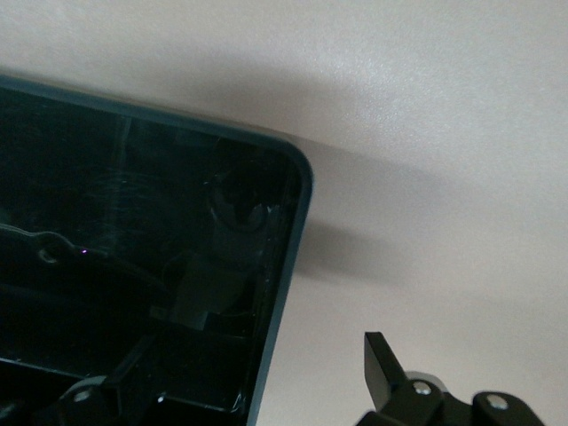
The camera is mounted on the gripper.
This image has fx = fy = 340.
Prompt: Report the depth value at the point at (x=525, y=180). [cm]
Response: ~19.8 centimeters

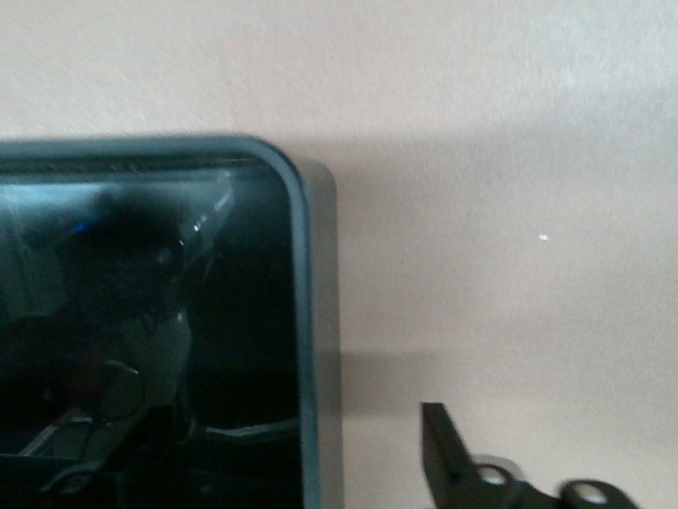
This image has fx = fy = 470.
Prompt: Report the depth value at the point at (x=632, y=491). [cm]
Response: ~20.7 centimeters

